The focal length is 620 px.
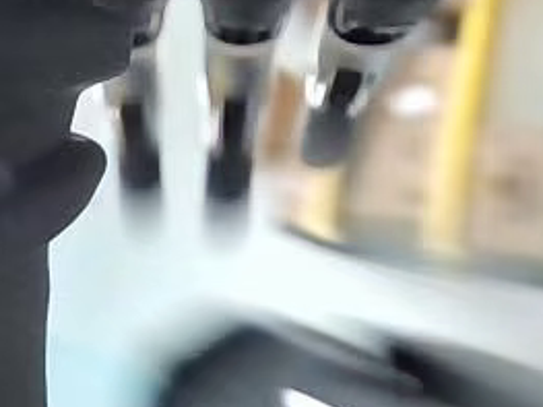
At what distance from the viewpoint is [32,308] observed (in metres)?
0.09

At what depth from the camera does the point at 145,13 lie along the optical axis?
4.39 inches

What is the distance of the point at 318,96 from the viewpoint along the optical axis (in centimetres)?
16.8

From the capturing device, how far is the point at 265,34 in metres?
0.14

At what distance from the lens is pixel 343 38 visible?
13.9cm

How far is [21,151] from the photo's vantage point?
0.237ft

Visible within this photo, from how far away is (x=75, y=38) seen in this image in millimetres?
71

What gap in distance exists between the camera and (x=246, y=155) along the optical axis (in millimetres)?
184

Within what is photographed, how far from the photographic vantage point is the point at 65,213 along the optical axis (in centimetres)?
8.1
